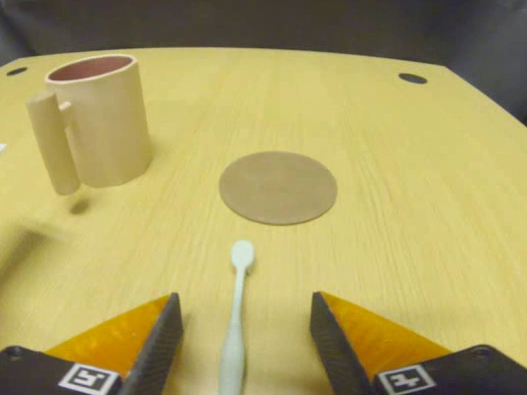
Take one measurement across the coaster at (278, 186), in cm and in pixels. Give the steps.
Actual size ~ 9.0 cm
Opposite edges: (220, 181), (336, 194)
Size in the image = sqrt((336 - 220)**2 + (194 - 181)**2) = 117 px
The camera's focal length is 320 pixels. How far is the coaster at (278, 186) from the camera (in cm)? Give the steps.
Distance from the camera = focal length * actual size / size in the image = 320 * 9.0 / 117 = 24.6 cm
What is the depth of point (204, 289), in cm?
16.2
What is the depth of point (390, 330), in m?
0.100
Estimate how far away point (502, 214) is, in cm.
20.4
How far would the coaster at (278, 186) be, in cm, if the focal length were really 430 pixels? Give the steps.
Distance from the camera = focal length * actual size / size in the image = 430 * 9.0 / 117 = 33.1 cm
